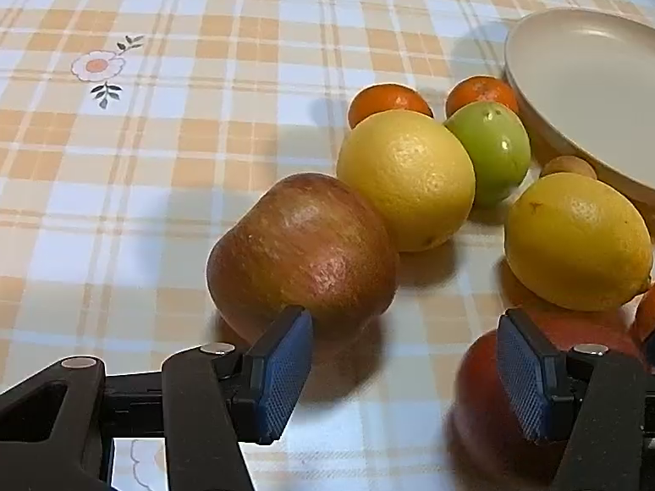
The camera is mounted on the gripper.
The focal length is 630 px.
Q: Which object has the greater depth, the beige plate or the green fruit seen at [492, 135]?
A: I think the beige plate.
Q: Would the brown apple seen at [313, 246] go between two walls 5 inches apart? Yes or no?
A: yes
